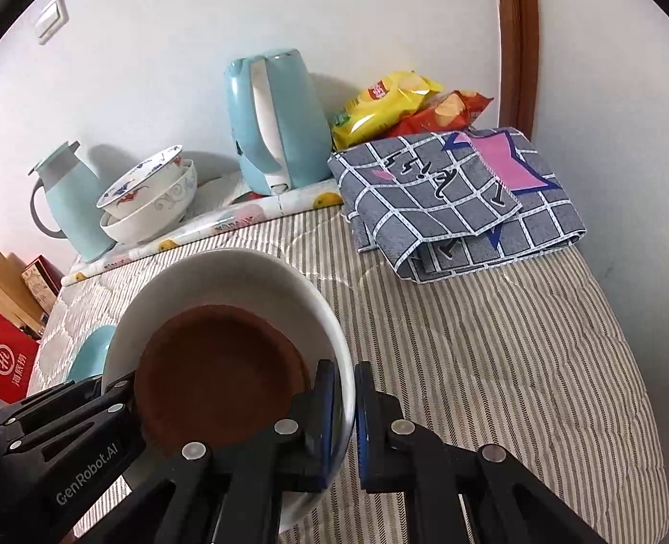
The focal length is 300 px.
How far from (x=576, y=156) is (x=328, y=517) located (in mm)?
577

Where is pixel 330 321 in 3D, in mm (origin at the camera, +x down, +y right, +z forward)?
(17, -1, 102)

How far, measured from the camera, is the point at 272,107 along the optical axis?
322mm

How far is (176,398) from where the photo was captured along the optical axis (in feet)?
0.35

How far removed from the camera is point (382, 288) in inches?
11.19

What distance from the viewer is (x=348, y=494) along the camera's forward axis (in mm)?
171

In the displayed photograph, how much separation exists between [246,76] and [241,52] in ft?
0.65

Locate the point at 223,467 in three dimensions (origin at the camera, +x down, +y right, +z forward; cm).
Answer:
(5.0, -3.0, 6.1)

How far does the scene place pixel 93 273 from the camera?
1.365ft

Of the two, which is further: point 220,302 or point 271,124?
point 271,124

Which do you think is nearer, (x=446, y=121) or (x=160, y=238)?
(x=446, y=121)

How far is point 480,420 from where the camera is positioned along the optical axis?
0.19 meters

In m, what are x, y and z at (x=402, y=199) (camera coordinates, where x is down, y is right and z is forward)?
(-0.072, 0.066, 0.282)

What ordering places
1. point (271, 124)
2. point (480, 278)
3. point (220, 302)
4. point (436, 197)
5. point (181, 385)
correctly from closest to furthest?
point (181, 385) → point (220, 302) → point (480, 278) → point (436, 197) → point (271, 124)

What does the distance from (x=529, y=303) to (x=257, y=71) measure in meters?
0.39

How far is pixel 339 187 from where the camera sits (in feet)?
1.09

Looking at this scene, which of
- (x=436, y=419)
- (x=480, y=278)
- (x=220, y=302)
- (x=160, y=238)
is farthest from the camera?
(x=160, y=238)

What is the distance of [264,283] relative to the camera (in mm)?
129

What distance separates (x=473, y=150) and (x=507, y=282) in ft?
0.52

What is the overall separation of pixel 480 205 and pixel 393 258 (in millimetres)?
129

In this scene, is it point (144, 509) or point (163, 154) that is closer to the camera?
point (144, 509)

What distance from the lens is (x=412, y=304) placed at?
0.27 m

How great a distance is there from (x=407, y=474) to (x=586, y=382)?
0.24 metres
